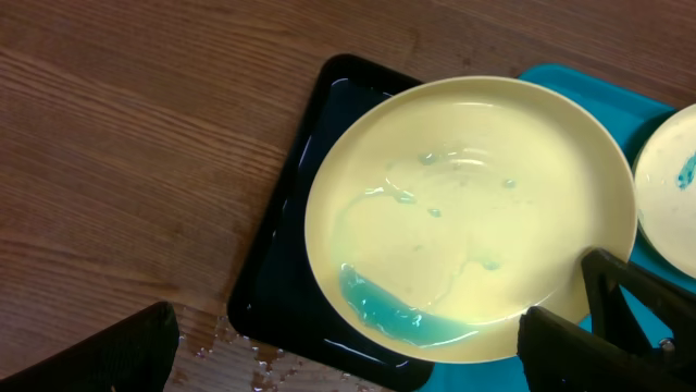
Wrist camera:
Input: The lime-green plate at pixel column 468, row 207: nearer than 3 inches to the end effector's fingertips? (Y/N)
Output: N.
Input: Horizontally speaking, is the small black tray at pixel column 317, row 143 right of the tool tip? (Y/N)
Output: N.
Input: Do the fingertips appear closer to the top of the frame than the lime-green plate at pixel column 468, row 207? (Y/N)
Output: N.
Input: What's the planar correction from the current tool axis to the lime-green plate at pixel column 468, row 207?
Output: 2.8 inches to the right and 1.1 inches down.
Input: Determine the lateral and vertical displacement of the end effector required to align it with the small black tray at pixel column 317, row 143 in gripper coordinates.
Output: 1.3 inches to the left and 1.4 inches down.
